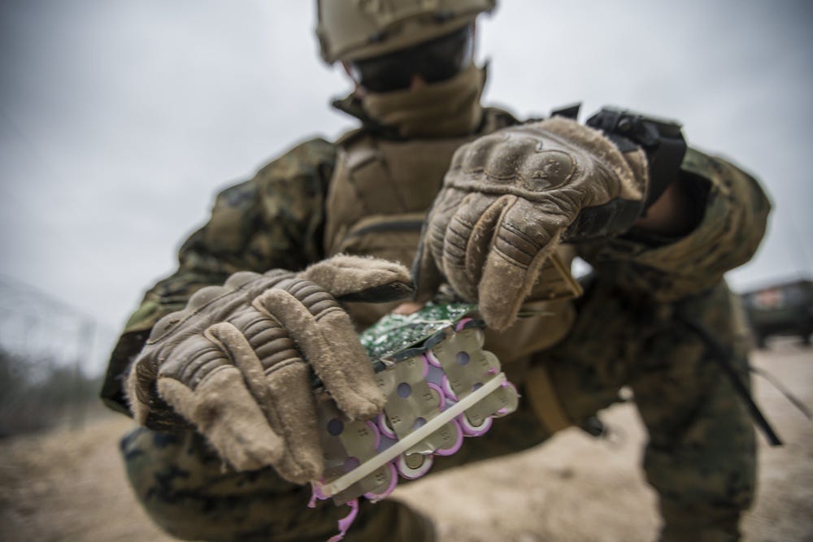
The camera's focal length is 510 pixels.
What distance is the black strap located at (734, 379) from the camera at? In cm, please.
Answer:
56
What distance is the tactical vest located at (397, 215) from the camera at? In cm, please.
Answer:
53
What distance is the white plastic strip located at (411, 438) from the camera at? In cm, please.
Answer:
28
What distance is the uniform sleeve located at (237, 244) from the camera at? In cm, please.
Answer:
56
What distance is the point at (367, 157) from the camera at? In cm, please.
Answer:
54
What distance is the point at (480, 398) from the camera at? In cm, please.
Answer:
30
